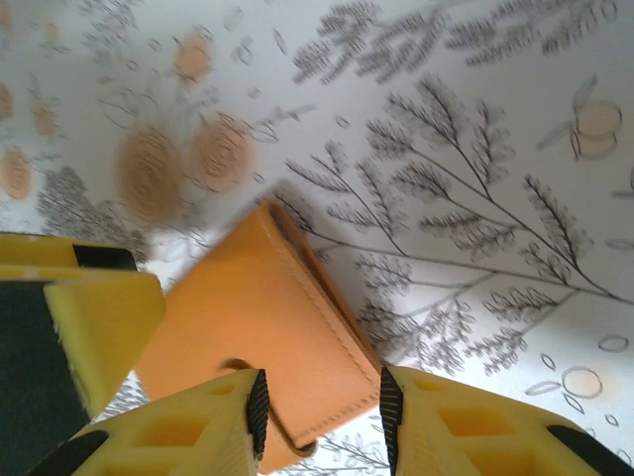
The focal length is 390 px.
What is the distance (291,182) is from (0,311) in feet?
0.286

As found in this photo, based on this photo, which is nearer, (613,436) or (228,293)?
(613,436)

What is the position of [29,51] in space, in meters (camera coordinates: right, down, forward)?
(-0.146, -0.093, 0.192)

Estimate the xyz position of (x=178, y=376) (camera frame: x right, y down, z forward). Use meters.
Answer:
(-0.057, 0.056, 0.155)

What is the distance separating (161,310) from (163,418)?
5.8 centimetres

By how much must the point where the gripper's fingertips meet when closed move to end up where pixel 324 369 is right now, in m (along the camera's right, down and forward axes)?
(0.000, 0.007, 0.032)

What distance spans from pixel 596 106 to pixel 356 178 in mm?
66

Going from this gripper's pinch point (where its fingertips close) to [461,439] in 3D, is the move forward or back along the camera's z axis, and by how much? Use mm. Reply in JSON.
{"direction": "back", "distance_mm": 35}

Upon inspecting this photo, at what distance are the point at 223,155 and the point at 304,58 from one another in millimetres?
47

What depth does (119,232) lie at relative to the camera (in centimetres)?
18.2

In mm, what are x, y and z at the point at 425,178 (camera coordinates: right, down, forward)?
(32, -18, 116)

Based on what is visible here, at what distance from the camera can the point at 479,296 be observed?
11.4 centimetres

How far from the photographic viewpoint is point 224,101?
0.144m

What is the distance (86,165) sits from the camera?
185 mm

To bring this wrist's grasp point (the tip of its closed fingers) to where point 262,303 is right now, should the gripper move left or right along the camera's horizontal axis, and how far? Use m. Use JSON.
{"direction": "left", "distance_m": 0.021}

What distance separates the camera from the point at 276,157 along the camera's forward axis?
5.41 inches

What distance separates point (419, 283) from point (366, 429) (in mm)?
59

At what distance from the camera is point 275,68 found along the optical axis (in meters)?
0.132

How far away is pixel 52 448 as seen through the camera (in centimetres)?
8.8

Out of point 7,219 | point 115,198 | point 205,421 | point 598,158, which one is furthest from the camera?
point 7,219

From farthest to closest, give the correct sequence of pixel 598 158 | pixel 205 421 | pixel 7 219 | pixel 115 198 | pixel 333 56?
pixel 7 219
pixel 115 198
pixel 333 56
pixel 598 158
pixel 205 421

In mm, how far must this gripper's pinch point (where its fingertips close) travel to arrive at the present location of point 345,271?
47

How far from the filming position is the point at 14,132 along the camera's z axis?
209 mm

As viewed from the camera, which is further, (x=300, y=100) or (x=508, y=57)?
(x=300, y=100)

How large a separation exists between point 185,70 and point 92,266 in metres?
0.085

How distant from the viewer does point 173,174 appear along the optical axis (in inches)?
6.33

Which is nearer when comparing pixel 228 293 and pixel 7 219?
pixel 228 293
